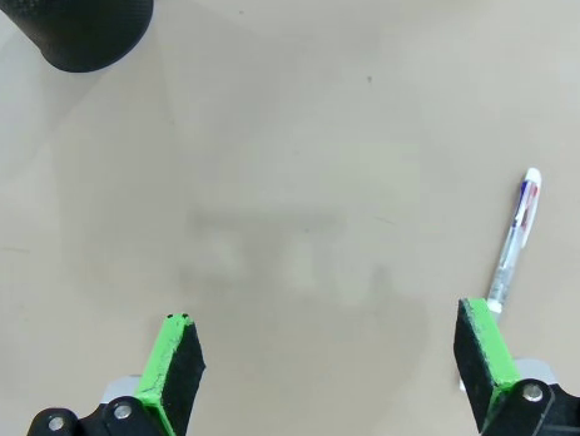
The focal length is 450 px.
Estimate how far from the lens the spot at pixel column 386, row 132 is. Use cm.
It's 25.3 cm away.

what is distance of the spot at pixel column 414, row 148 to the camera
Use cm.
That's 25.3 cm.

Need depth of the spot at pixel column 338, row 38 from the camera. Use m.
The camera is 0.255 m from the spot at pixel column 338, row 38.

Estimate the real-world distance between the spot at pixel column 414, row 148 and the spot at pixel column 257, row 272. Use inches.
Looks like 4.5 in.

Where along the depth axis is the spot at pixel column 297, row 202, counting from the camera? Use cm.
24.6 cm or so.

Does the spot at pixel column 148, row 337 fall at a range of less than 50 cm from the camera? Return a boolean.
true

